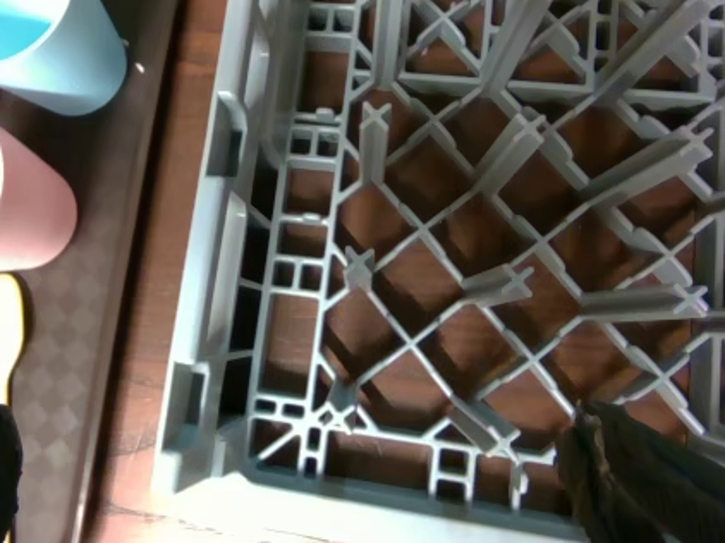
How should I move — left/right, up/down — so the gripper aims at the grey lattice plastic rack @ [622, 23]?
167 mm right, 58 mm up

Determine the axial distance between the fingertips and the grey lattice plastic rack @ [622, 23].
About 225 mm

